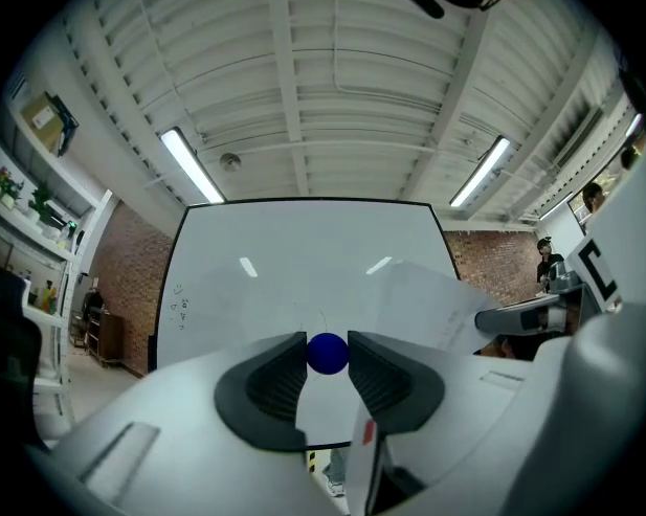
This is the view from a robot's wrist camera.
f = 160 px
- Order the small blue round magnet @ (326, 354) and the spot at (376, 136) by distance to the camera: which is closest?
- the small blue round magnet @ (326, 354)
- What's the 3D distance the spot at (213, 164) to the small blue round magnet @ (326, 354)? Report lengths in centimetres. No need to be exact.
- 224 centimetres
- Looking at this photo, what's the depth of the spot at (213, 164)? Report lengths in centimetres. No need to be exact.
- 149 centimetres
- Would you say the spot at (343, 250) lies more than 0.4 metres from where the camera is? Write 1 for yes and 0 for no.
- 1
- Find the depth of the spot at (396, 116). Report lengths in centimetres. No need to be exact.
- 115 centimetres
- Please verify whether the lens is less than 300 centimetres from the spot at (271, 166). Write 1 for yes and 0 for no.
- 1
